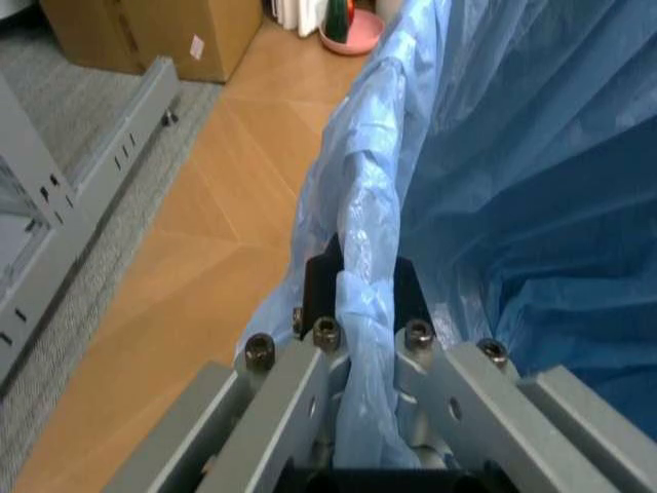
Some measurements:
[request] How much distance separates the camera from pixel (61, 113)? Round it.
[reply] 34 inches.
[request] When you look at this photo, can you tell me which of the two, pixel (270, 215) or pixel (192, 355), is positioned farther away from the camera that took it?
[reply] Pixel (270, 215).
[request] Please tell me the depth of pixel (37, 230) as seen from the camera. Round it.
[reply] 21 inches.
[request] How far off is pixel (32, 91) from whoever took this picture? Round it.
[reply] 36 inches.
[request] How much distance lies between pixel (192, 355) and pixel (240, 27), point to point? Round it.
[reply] 30 inches.
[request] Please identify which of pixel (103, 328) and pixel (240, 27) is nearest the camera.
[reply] Pixel (103, 328).
